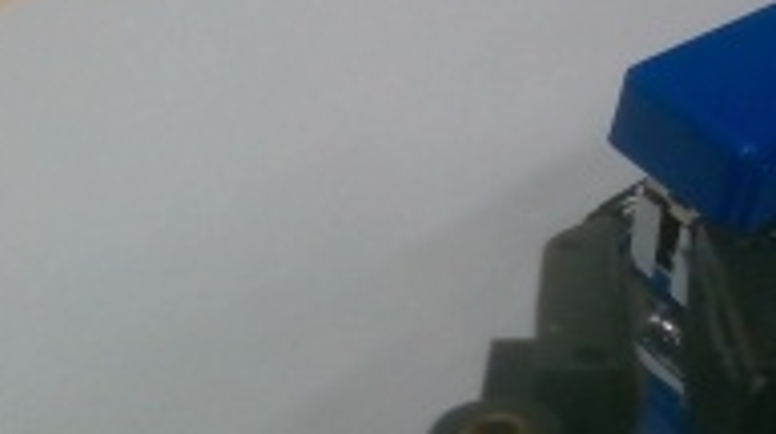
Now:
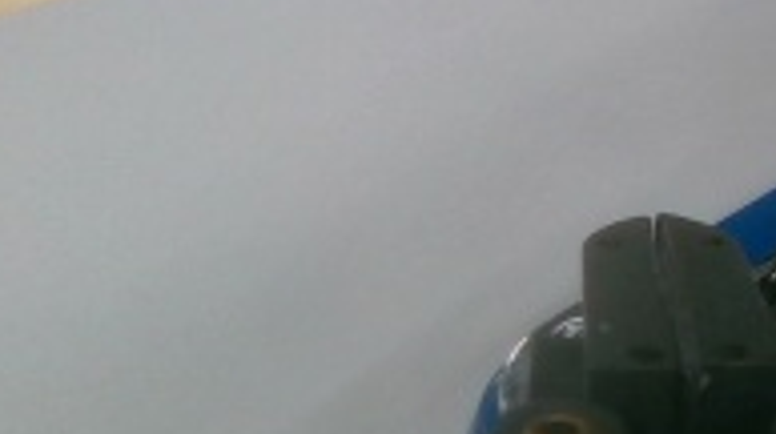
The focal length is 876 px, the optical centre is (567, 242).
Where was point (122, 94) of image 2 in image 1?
[218, 36]
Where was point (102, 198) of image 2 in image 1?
[209, 121]
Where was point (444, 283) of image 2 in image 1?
[508, 189]
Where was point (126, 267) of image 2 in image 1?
[234, 175]
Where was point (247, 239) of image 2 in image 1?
[336, 153]
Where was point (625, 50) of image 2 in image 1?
out of view
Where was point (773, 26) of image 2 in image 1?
out of view
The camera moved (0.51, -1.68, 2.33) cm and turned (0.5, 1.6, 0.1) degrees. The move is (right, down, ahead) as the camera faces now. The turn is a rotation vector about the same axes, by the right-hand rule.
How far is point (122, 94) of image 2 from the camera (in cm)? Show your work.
In image 1: (218, 36)
Lens distortion: small
Corrected for the turn = (218, 36) rotated by (-0.5, -1.6, -0.1) degrees = (190, 42)
Disparity in x = 190 - 122 = 68 px
Pixels from centre = 190 - 567 = -377 px
Depth = (focal length × move right - pixels from centre × move ahead) / disparity = (876 × 0.51 - (-377) × 2.33) / 68 = (446.76 - (-878.41)) / 68 = 1325.17 / 68 = 19.5 cm
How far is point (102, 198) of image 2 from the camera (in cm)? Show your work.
In image 1: (209, 121)
Lens distortion: small
Corrected for the turn = (209, 121) rotated by (-0.5, -1.6, -0.1) degrees = (180, 128)
Disparity in x = 180 - 102 = 78 px
Pixels from centre = 180 - 567 = -387 px
Depth = (focal length × move right - pixels from centre × move ahead) / disparity = (876 × 0.51 - (-387) × 2.33) / 78 = (446.76 - (-901.71)) / 78 = 1348.47 / 78 = 17.3 cm
